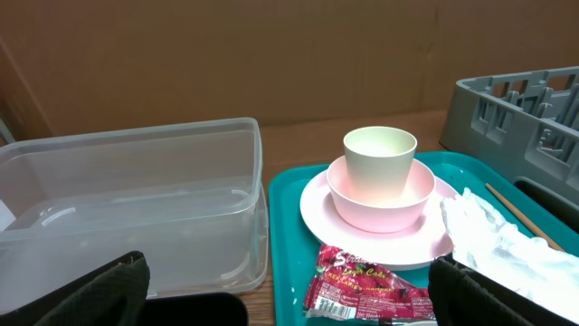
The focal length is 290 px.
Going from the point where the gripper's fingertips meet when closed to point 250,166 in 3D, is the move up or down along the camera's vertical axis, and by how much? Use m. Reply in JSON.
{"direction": "up", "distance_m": 0.031}

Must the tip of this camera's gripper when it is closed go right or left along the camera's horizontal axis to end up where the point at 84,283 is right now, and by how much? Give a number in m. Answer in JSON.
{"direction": "left", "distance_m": 0.048}

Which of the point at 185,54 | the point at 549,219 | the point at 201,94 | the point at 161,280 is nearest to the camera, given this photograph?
the point at 161,280

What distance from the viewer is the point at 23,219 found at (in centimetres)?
36.6

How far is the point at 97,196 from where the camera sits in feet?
1.350

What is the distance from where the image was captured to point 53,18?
48.6 cm

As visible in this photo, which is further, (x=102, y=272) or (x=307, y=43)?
(x=307, y=43)

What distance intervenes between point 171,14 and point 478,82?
51.8cm

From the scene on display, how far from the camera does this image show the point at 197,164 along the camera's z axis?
405 mm

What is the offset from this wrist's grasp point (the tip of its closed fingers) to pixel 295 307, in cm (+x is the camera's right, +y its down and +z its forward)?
(0.5, 9.3, 16.4)

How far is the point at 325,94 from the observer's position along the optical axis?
23.29 inches

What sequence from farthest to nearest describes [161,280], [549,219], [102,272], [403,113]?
[403,113] → [549,219] → [161,280] → [102,272]

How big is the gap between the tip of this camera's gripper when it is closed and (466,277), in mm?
51

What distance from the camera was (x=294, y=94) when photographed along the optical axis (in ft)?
1.924

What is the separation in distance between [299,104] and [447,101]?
31.6cm

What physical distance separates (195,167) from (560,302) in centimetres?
39.2

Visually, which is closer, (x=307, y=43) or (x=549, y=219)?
(x=549, y=219)

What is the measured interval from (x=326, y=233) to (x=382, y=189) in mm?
76

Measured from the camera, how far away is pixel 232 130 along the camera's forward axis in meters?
0.380

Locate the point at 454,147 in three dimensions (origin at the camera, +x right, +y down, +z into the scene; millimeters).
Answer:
(262, -27, 469)

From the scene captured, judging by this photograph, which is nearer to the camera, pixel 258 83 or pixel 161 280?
pixel 161 280

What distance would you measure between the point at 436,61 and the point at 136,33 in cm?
56.1

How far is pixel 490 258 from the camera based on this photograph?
0.242 m

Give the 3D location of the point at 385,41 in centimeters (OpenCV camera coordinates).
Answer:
(17.7, -23.0, 54.7)

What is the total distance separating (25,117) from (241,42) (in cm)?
44.9

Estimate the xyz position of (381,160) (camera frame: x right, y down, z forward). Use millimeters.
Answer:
(89, -3, 290)

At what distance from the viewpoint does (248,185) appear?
420 mm
